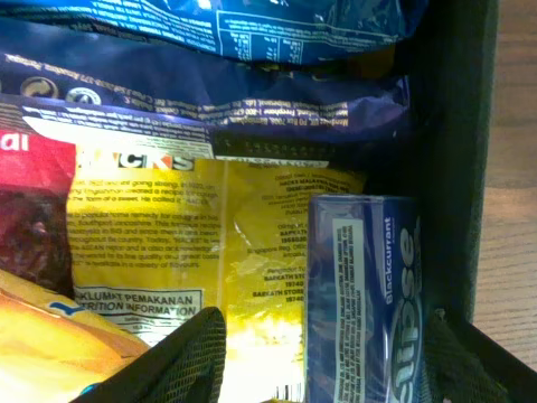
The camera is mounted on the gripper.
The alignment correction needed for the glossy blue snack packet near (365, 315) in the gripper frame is 0.4 inches right and 0.4 inches up.
